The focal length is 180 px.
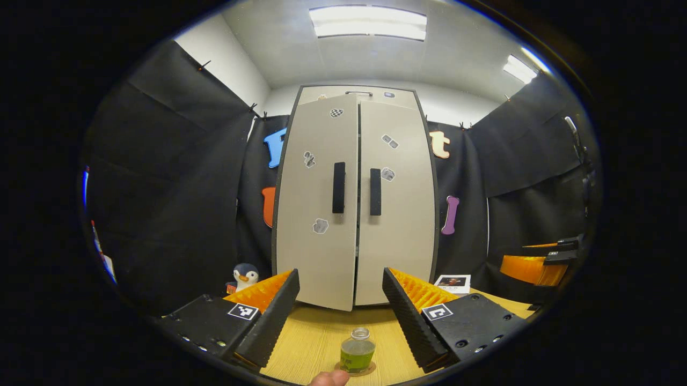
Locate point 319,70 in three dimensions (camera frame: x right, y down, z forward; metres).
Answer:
(-0.309, -1.846, 1.648)

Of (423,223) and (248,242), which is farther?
(248,242)

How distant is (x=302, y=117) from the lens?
21.40 inches

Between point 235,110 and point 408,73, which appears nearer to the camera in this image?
point 235,110

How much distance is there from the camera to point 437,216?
1.475ft

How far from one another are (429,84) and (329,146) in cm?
227.3

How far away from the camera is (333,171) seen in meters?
0.45

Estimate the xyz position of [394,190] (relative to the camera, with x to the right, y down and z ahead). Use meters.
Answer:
(0.137, -0.015, 0.443)

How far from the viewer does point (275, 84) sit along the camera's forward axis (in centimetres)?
186.0

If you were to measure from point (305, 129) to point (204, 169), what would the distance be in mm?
674

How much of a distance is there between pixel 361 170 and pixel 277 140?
0.99 metres

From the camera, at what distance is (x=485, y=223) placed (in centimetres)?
87.1

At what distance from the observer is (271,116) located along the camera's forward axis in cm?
125.3

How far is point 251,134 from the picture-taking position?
3.803 ft

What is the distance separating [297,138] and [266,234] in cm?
75.1

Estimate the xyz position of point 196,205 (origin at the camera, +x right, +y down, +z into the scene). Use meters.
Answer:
(-0.765, 0.060, 0.650)

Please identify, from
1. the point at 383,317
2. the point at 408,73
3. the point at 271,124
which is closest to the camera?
the point at 383,317

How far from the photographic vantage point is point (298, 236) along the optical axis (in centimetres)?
45.7

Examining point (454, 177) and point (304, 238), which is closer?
point (304, 238)

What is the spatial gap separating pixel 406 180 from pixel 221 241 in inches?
40.23

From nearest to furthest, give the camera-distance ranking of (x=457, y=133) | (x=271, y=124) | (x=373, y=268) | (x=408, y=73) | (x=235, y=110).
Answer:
(x=373, y=268)
(x=235, y=110)
(x=457, y=133)
(x=271, y=124)
(x=408, y=73)

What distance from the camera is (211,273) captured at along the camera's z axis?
0.65 metres

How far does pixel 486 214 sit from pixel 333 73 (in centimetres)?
241.6
